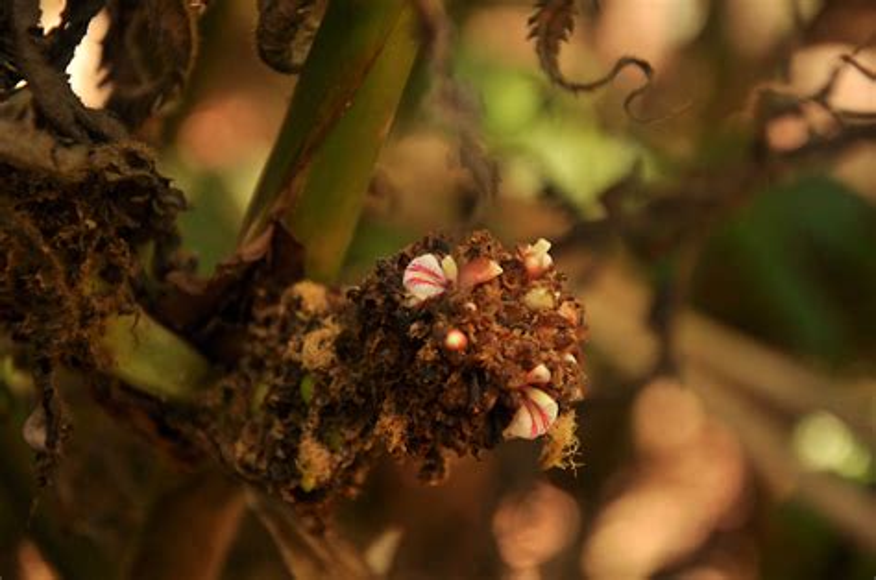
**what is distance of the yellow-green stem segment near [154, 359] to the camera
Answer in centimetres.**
Approx. 55.5cm

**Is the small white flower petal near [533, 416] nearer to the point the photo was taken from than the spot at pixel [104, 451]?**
Yes

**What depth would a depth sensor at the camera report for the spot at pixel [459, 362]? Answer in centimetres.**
Approx. 47.6cm

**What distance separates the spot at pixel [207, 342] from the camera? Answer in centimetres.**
Approx. 57.3cm

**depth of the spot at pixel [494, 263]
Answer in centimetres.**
Approx. 48.1cm

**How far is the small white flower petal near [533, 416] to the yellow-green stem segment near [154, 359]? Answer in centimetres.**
Approx. 12.1cm

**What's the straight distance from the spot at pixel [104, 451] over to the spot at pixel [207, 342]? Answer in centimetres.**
Approx. 17.9cm

